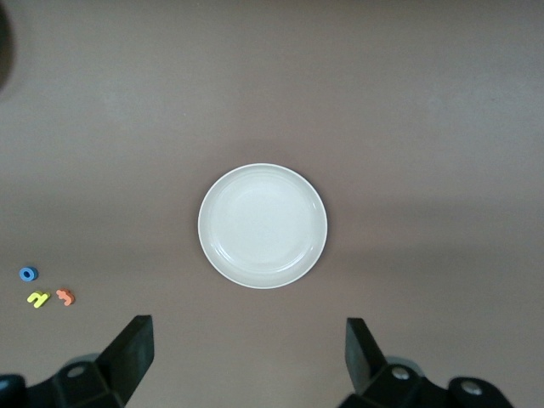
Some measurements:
**Need to know the nearer one: the spot at pixel (254, 364) or the spot at pixel (416, 14).**
The spot at pixel (416, 14).

**Need to know the nearer one: the spot at pixel (192, 303) or the spot at pixel (323, 81).**
The spot at pixel (323, 81).

**what depth is the spot at pixel (154, 174) at**
52.1 centimeters.

**camera to the spot at pixel (494, 229) distance pls**
51.3 centimeters.

